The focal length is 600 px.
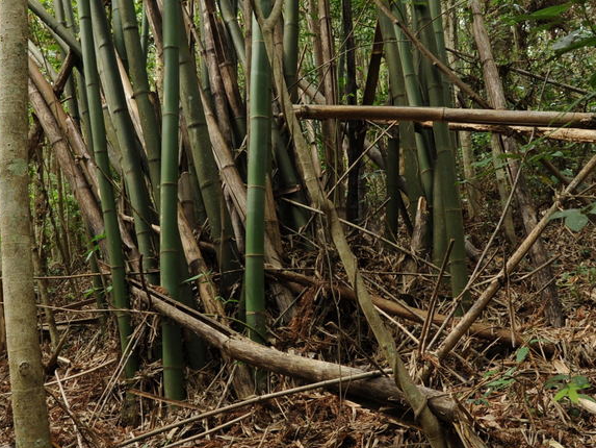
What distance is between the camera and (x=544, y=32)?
18.4ft

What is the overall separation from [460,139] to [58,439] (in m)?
3.70

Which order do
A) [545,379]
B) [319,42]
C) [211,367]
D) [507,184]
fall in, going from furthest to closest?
[507,184], [319,42], [211,367], [545,379]

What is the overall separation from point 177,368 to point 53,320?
1.02 metres

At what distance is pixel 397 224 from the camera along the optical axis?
10.3ft

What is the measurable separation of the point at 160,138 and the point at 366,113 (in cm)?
98

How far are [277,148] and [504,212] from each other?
47.6 inches

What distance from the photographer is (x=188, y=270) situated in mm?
2589

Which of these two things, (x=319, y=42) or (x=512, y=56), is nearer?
(x=319, y=42)

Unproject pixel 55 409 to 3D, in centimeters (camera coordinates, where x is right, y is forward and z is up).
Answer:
(-107, 262, -82)

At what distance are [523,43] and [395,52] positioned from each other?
2726mm

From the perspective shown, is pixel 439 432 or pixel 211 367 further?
pixel 211 367

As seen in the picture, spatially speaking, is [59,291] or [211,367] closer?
[211,367]

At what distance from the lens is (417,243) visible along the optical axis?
2.82 metres

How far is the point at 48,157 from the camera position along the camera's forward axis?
6368 mm

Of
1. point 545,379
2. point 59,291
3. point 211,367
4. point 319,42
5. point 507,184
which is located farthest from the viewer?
point 59,291

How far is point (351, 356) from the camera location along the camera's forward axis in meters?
2.52

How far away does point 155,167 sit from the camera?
8.52 feet

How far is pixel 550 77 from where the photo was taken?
4.23m

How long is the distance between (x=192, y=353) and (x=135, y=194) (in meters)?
0.73

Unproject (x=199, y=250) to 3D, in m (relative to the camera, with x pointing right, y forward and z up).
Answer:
(-0.44, 2.64, -0.12)

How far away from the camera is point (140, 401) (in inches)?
99.6

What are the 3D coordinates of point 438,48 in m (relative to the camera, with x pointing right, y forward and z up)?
(0.62, 2.70, 0.77)
